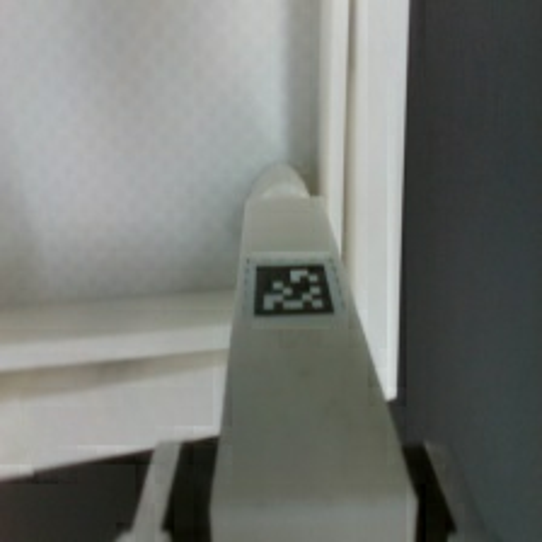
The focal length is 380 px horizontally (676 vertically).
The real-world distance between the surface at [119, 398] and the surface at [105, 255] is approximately 4.1 centimeters.
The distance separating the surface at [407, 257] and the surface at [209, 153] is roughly 10.6 centimeters.
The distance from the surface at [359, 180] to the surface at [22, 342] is 15.5 centimeters.
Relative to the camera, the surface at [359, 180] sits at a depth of 16.3 centimeters.
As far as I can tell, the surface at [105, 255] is 18.6 centimeters from the camera.
